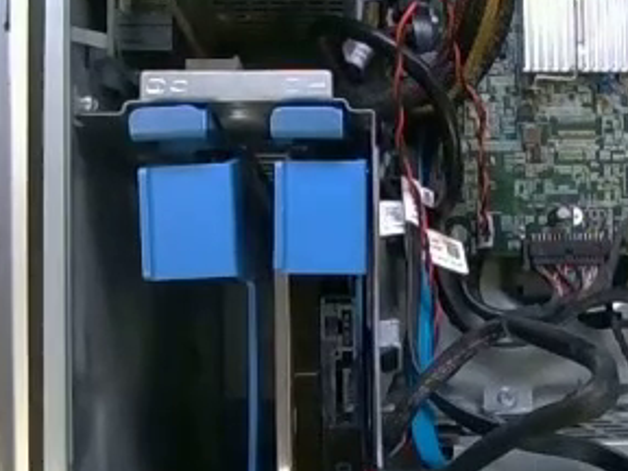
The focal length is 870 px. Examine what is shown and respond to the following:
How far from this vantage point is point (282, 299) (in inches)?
8.14

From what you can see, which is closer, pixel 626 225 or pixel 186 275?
pixel 186 275

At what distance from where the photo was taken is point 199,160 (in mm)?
208

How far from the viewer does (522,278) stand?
335mm

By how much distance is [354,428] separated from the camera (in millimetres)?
195

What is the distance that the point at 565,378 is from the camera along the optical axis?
0.339 meters

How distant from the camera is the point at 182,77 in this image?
20.4 centimetres

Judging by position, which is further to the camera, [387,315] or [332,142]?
[387,315]

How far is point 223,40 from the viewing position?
330mm

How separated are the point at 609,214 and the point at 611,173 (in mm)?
16

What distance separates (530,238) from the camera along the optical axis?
330 millimetres

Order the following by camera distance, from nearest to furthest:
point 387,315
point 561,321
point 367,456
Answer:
point 367,456 → point 387,315 → point 561,321

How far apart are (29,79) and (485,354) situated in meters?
0.211

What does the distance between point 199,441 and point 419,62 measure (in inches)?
6.11

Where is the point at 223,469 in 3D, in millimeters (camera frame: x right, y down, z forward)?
(-32, 84, 309)

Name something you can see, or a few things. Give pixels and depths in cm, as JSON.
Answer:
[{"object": "half-hidden disk", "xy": [325, 417], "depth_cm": 20.0}]

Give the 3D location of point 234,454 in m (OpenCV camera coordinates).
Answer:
(-0.029, 0.081, 0.316)

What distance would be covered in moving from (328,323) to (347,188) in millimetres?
32
